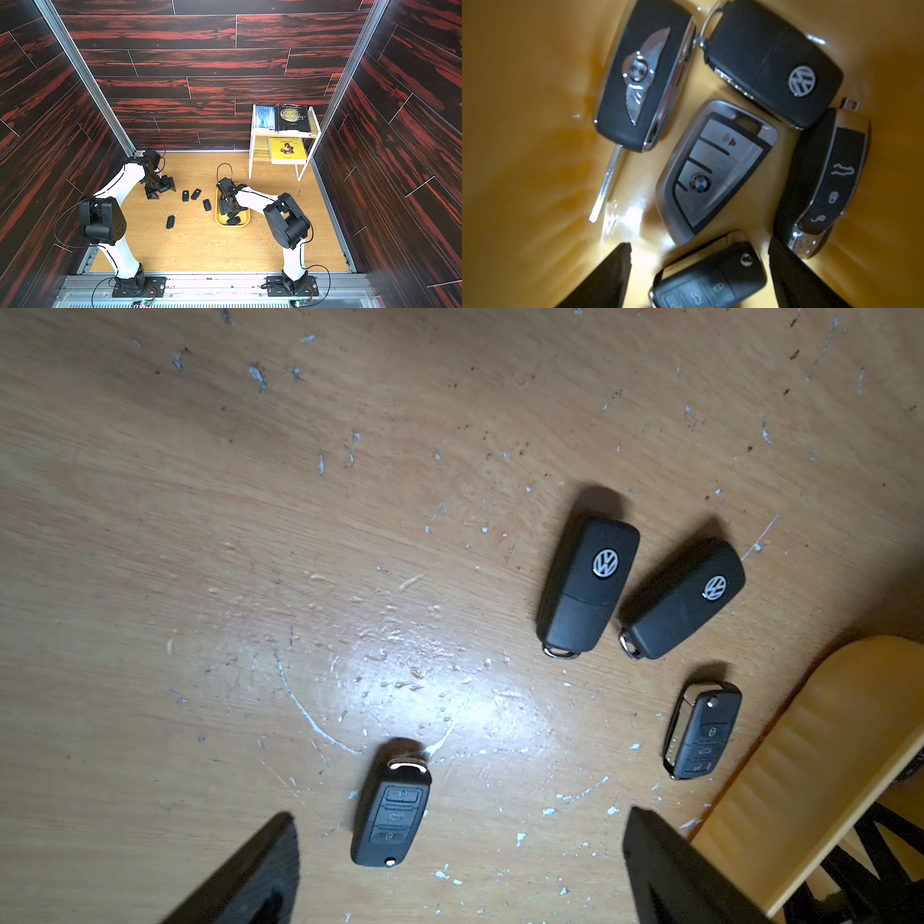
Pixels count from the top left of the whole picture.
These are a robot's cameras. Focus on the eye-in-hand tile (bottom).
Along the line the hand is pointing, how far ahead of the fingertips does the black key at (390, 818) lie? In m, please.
0.076 m.
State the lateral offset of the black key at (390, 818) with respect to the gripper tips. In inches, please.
Left: 1.4 in.
